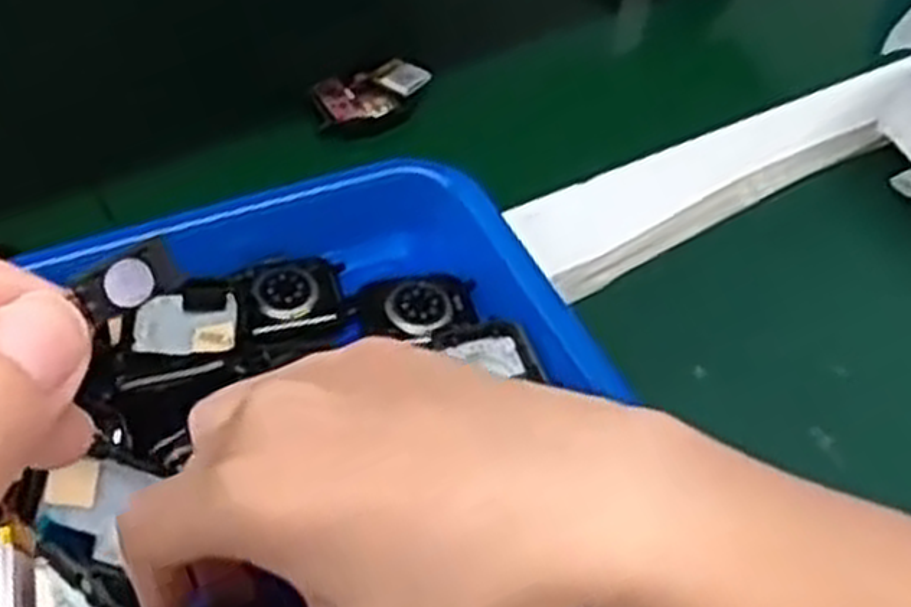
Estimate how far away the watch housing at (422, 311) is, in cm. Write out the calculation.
Edge pixels: (356, 317), (471, 300)
Physical span ~ 4.2 cm
Span in pixels = sqrt((471 - 356)**2 + (317 - 300)**2) = 116 px
Focal length ~ 1140 px
Distance from the camera = focal length * physical span / span in pixels = 1140 * 4.2 / 116 = 41.3 cm
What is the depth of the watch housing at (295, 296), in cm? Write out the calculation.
Edge pixels: (238, 311), (342, 295)
Physical span ~ 3.8 cm
Span in pixels = sqrt((342 - 238)**2 + (311 - 295)**2) = 105 px
Distance from the camera = focal length * physical span / span in pixels = 1140 * 3.8 / 105 = 41.3 cm
